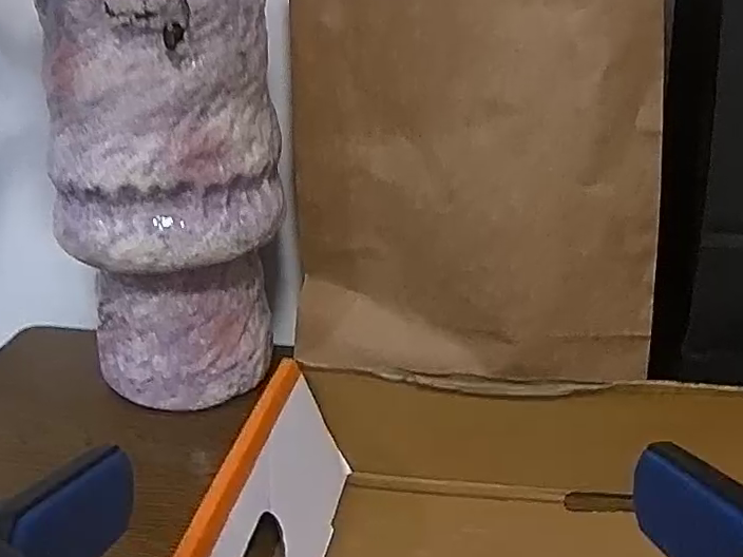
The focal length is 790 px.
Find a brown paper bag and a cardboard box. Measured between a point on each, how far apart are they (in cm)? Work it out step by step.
Brown paper bag: at (480, 82), depth ≈ 40.1 cm
Cardboard box: at (439, 525), depth ≈ 35.3 cm
Gap in the image plane ≈ 21.7 cm
Depth gap = 40.1 − 35.3 = 4.8 cm
Total distance = √(gap in the image plane² + depth gap²) = √(21.7² + 4.8²) = 22.2 cm
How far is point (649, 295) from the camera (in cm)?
41.5
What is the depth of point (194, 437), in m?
0.422
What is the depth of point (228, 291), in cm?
43.6
